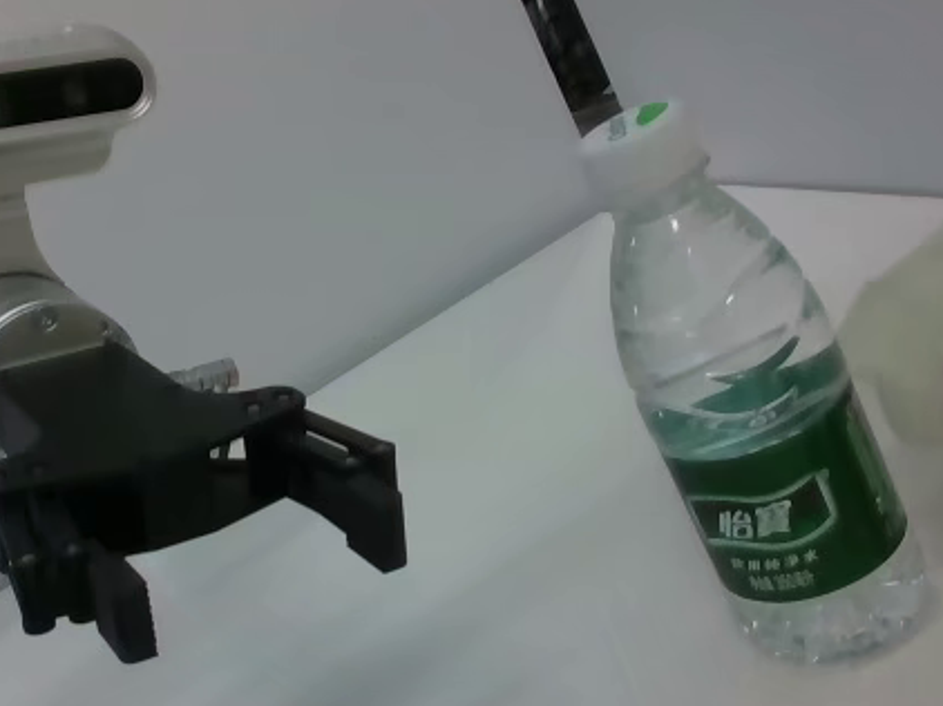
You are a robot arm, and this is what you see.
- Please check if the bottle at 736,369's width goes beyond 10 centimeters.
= No.
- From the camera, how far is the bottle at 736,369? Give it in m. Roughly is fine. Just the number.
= 0.39
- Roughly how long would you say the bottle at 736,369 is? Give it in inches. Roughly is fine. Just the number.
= 7
